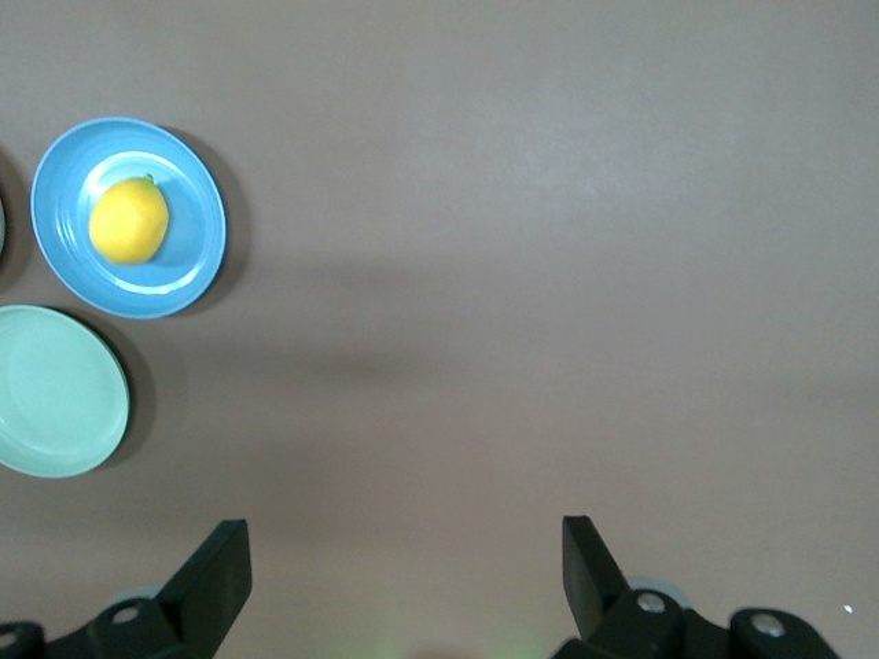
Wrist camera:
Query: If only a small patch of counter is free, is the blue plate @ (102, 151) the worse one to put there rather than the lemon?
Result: yes
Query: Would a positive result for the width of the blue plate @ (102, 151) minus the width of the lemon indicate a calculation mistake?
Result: no
